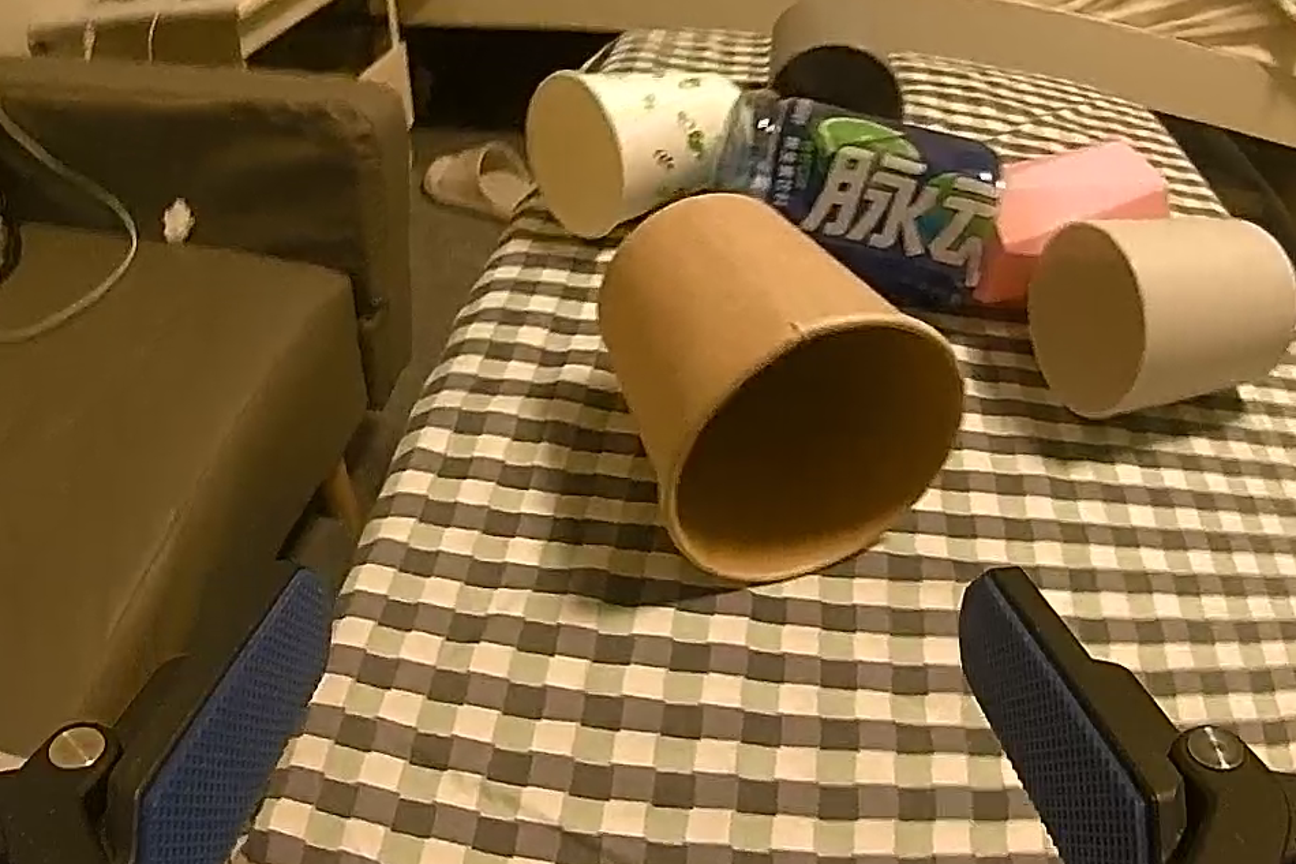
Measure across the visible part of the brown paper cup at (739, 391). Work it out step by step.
Physical size ≈ 11.1 cm
Edges: (602, 289), (902, 511)
Size in the image = √((902 - 602)² + (511 - 289)²) = 373 px
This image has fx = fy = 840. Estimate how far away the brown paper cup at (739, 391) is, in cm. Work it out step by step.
Depth = focal length · physical size / size in the image = 840 · 11.1 / 373 = 25.0 cm
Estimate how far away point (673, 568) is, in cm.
23.4
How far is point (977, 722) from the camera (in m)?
0.195
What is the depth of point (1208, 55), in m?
1.112
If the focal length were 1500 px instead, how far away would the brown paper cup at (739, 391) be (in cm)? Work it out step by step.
Depth = focal length · physical size / size in the image = 1500 · 11.1 / 373 = 44.6 cm
